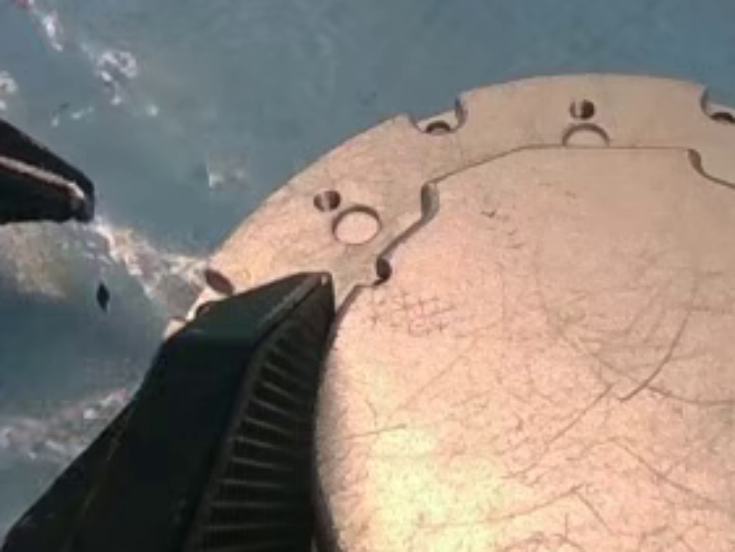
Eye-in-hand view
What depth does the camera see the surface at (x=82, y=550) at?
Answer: Somewhere near 67 millimetres.
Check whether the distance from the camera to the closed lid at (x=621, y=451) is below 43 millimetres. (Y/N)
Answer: N.
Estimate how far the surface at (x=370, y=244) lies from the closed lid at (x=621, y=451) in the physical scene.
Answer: They're about 34 millimetres apart.
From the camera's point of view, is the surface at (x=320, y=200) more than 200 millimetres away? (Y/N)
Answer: N.
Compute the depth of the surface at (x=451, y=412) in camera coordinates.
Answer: I'd say 93 millimetres.
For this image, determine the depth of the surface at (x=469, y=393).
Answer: Approximately 93 millimetres.
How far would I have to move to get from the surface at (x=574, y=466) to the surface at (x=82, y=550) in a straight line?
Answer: It's about 41 millimetres.
